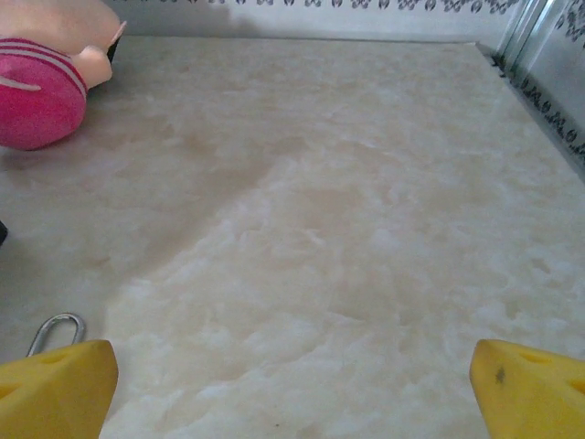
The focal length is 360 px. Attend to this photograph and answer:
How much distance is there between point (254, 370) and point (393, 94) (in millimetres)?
318

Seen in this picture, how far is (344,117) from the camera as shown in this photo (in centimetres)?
35.5

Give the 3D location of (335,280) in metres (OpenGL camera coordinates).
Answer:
(0.028, -0.037, -0.236)

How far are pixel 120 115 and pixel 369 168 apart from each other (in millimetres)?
240

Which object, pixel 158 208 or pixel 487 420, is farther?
pixel 158 208

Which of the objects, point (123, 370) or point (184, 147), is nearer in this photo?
point (123, 370)

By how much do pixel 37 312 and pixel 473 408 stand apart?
0.832 ft

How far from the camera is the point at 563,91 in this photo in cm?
42.4

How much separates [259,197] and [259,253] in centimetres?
5.3

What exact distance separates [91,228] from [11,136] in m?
0.11

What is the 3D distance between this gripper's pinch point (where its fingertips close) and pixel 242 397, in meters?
0.11

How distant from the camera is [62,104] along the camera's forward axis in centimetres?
28.4

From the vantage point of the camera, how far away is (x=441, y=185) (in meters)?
0.30

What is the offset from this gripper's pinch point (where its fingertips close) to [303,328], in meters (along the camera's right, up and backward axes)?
(0.006, -0.027, -0.120)

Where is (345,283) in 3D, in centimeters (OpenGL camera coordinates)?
(3.5, -3.9, -23.4)

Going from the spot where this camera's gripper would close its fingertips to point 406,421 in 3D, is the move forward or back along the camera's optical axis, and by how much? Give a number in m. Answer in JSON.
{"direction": "forward", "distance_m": 0.090}

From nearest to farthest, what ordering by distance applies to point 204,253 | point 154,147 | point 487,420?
1. point 487,420
2. point 204,253
3. point 154,147

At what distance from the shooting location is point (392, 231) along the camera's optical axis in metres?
0.26

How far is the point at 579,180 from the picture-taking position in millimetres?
309

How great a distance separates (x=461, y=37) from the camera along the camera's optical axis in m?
0.48

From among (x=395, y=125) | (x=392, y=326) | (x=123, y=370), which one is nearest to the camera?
(x=123, y=370)

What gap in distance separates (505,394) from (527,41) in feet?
1.77

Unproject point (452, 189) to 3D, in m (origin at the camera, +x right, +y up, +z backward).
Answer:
(0.132, 0.028, -0.295)

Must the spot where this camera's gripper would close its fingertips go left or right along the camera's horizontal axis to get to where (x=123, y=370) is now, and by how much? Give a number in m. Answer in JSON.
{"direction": "left", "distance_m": 0.092}

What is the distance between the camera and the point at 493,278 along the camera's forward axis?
241 mm

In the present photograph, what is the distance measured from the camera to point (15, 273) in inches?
9.00

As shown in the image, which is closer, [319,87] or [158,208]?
[158,208]
